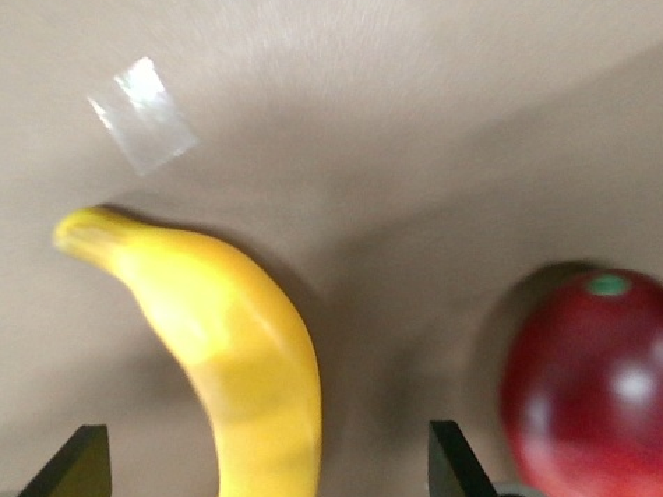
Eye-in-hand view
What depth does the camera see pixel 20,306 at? 182 millimeters
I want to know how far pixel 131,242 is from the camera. 162 millimeters
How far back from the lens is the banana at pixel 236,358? 160 millimeters
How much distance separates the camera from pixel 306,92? 166 millimeters
